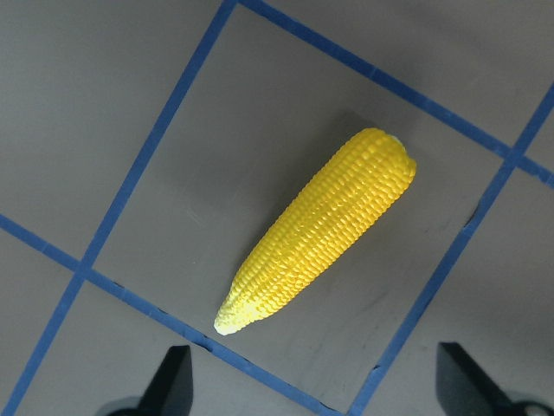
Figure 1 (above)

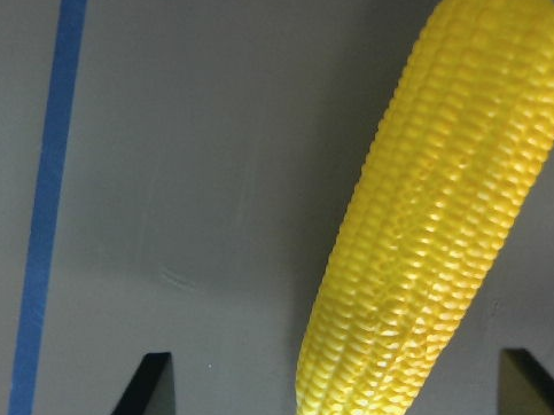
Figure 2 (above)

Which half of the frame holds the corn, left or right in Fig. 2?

right

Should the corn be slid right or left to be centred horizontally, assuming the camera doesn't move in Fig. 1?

left

